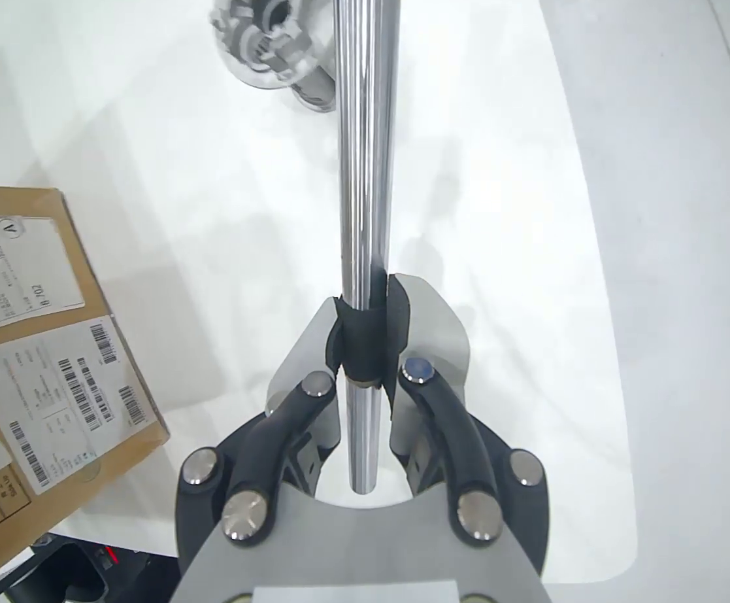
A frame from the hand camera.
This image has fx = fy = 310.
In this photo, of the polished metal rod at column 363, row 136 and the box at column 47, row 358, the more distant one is the box.
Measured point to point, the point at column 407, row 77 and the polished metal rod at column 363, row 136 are 10.2 centimeters apart.
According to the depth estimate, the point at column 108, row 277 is 26.1 centimeters from the camera.
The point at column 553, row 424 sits 18.0 centimeters from the camera.
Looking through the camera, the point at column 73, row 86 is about 22.2 centimeters away.
